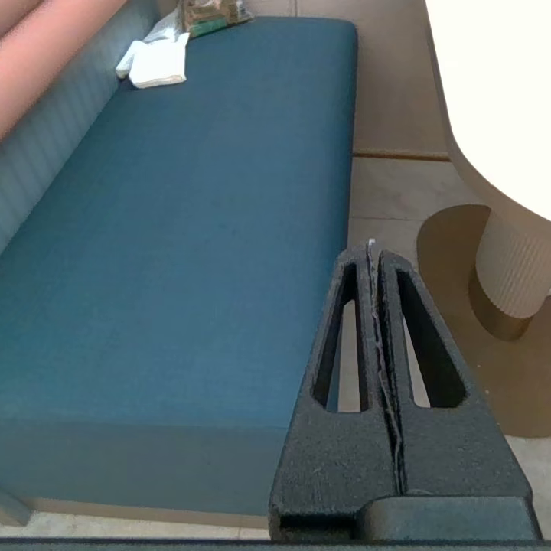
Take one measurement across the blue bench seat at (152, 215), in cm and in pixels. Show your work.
Physical span ~ 108.4 cm
Endpoints: (66, 511), (204, 37)
Apparent span = sqrt((204 - 66)**2 + (511 - 37)**2) = 494 px
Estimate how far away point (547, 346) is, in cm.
118.0
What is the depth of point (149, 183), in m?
0.875
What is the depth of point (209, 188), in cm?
86.1
